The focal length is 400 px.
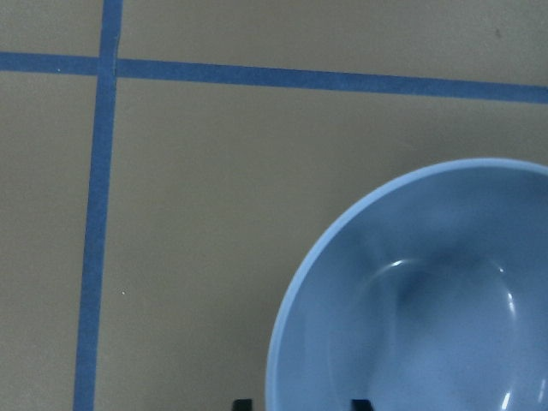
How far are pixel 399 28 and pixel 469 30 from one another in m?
0.039

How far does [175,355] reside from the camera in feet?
0.652

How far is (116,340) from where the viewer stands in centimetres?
19.8

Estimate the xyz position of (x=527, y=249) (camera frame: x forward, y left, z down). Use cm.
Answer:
(18.7, -11.9, 2.0)

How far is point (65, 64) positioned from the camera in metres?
0.204

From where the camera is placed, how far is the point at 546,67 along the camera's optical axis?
214mm

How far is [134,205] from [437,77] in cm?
17.2

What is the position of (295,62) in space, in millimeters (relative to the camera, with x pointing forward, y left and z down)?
(208, -11, -76)

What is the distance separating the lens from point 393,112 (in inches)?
8.23

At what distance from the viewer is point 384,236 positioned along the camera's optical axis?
186 mm

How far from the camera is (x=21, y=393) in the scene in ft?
0.640

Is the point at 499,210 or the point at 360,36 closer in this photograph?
the point at 499,210

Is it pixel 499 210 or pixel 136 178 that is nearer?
pixel 499 210

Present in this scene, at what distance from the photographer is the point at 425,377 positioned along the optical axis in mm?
197

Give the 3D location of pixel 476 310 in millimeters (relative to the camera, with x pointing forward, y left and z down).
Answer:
(198, -101, 51)

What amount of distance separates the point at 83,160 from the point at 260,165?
0.090 metres

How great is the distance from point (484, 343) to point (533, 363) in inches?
1.00

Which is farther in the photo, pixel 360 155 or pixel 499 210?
pixel 360 155

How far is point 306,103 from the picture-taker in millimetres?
207

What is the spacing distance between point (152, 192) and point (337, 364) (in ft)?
0.408
